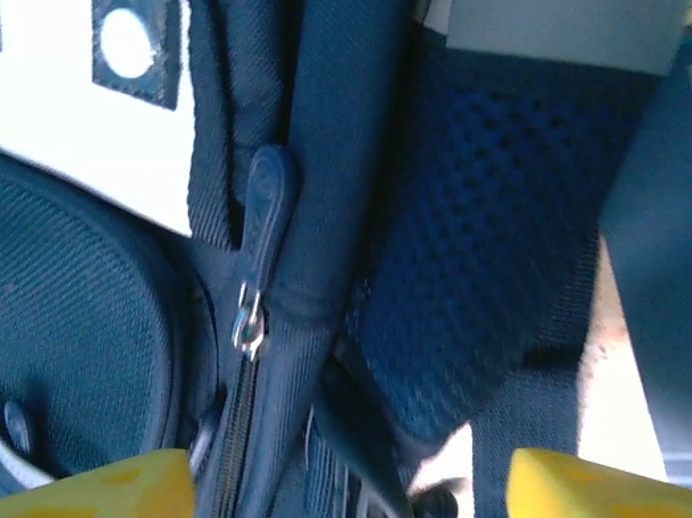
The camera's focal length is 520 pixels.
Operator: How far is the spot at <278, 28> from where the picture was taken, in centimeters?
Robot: Approximately 10 cm.
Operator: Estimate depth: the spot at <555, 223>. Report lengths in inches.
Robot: Approximately 3 in.
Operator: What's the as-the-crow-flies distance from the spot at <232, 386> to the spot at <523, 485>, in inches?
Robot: Approximately 3 in.
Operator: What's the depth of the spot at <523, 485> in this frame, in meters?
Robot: Approximately 0.08 m.
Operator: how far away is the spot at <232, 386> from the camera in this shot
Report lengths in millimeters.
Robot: Approximately 134 mm.
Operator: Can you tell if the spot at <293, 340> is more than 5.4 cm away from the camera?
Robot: Yes.
